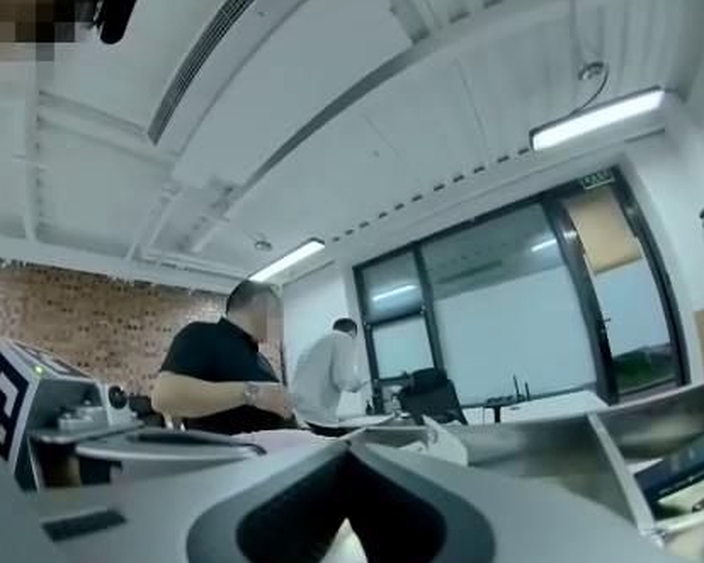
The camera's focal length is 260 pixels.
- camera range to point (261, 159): 1.52 m.
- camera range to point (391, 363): 2.99 m.
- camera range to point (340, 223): 3.05 m.
